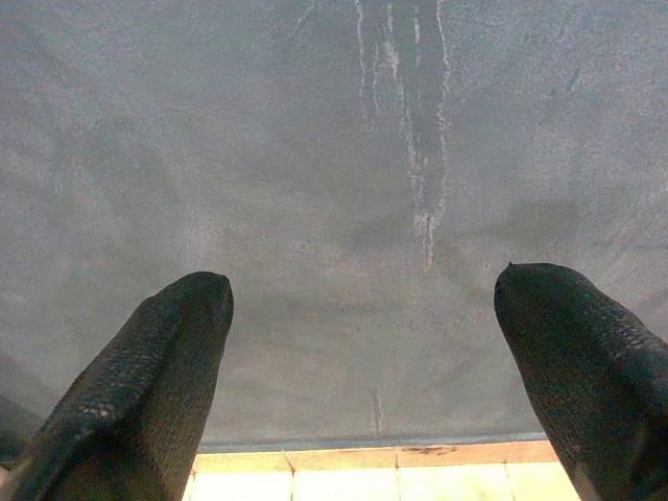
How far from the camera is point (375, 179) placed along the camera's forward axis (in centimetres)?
34.8

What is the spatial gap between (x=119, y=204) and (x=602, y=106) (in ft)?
1.270

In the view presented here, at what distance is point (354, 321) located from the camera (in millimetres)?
477

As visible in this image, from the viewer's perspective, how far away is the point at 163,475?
65 millimetres

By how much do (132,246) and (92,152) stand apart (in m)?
0.096

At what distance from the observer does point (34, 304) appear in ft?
1.416

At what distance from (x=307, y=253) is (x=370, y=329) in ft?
0.459

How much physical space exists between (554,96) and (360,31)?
149 millimetres

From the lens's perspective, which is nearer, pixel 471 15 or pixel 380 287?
pixel 471 15

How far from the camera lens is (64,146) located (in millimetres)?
317

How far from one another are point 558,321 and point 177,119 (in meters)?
0.297

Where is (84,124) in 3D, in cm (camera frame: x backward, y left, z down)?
(-30.6, 18.3, -9.0)

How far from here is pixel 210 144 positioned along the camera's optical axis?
32.1 cm

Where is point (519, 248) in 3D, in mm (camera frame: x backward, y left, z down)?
(-412, -176, -1)

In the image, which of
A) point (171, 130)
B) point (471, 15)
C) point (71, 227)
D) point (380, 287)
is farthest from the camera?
point (380, 287)

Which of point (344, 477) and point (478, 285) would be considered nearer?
point (478, 285)

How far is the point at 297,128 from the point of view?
0.315 m

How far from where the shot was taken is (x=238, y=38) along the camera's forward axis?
0.271m

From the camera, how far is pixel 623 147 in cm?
34.0

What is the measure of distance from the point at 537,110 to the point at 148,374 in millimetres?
329

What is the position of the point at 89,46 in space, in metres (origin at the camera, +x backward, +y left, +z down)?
(-0.271, 0.159, -0.130)

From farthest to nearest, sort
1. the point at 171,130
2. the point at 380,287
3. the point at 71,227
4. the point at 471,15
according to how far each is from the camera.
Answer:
the point at 380,287 > the point at 71,227 > the point at 171,130 > the point at 471,15

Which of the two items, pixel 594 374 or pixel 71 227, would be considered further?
pixel 71 227
